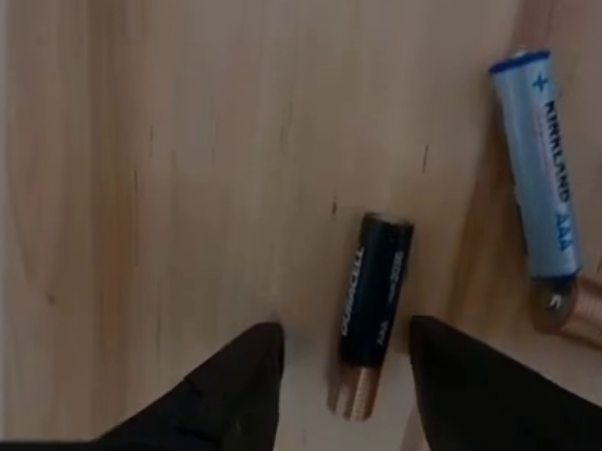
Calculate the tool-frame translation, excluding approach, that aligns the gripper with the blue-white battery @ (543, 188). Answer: 3.6 centimetres to the right, 3.5 centimetres up.
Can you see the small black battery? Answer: Yes.
